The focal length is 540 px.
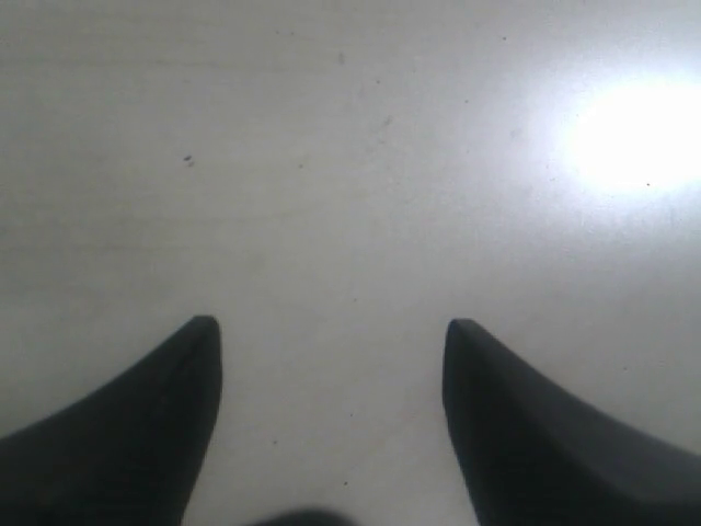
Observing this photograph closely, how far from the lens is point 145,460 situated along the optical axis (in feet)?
0.243

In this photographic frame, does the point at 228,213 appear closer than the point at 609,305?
Yes

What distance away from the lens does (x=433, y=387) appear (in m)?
0.197

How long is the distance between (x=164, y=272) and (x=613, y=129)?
25.8 cm

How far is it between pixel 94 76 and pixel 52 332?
0.193ft

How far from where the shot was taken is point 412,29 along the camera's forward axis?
19.5 centimetres

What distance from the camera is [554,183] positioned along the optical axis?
25.5 cm

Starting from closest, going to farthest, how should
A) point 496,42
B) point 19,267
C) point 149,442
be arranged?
1. point 149,442
2. point 19,267
3. point 496,42

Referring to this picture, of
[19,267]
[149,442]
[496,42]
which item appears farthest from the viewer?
[496,42]

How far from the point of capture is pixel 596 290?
0.280 m

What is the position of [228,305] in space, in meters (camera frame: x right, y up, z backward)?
(-0.032, -0.018, -0.145)

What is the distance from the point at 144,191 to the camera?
0.132 meters

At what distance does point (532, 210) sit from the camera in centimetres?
24.2

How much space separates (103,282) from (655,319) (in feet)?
1.046

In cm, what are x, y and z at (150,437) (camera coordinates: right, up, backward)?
(-2.8, -2.8, -7.6)

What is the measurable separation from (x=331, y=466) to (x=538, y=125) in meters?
0.172

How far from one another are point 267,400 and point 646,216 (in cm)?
27.0

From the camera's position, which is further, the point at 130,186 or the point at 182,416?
the point at 130,186

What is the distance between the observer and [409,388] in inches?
7.43

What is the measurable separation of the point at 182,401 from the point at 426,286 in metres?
0.118

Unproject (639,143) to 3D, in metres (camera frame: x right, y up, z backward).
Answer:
(0.169, 0.056, -0.317)

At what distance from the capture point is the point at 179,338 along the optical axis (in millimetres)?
102

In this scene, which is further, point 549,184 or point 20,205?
point 549,184
